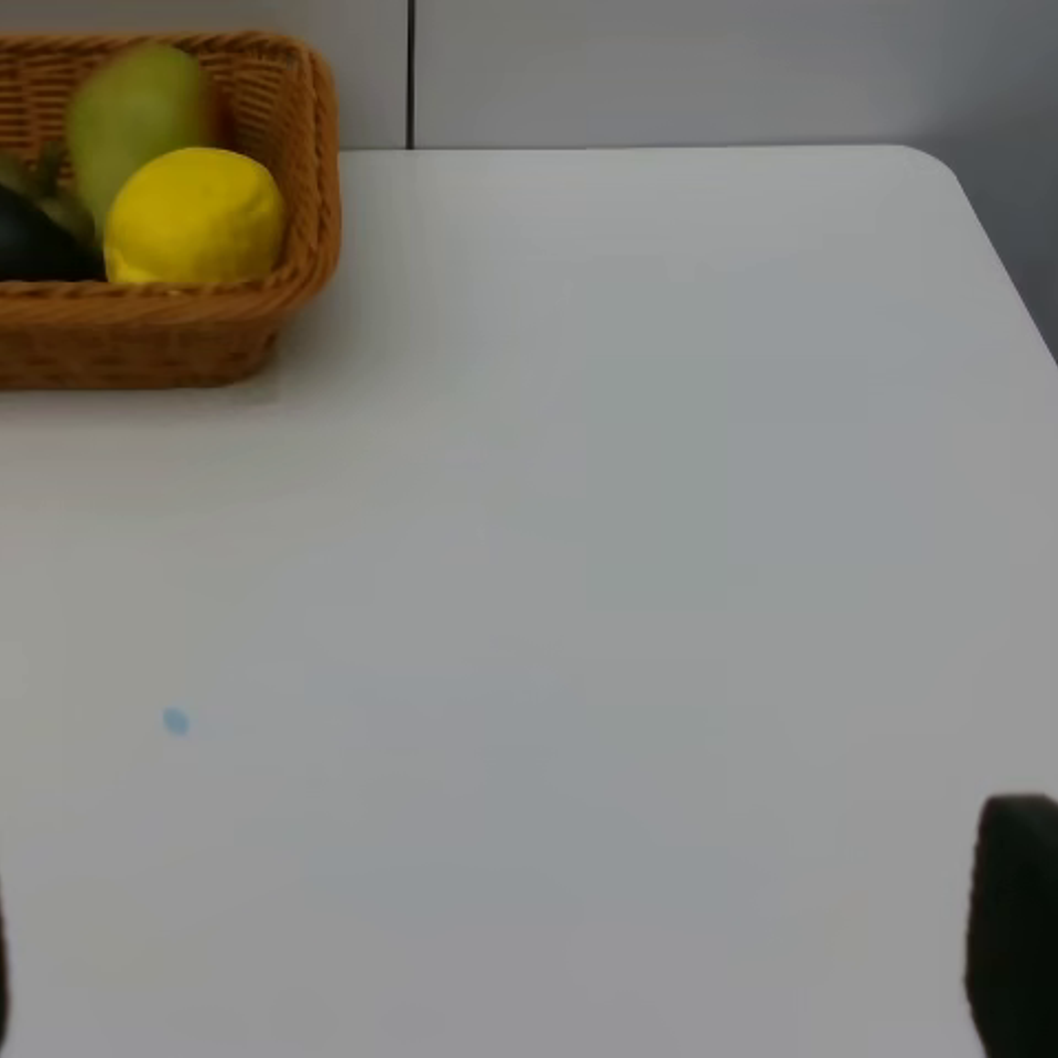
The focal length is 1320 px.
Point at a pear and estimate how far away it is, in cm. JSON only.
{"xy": [144, 109], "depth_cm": 54.5}
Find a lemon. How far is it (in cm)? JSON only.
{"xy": [197, 214], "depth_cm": 50.7}
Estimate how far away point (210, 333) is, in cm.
50.7
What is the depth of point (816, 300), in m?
0.598
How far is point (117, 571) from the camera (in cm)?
47.7
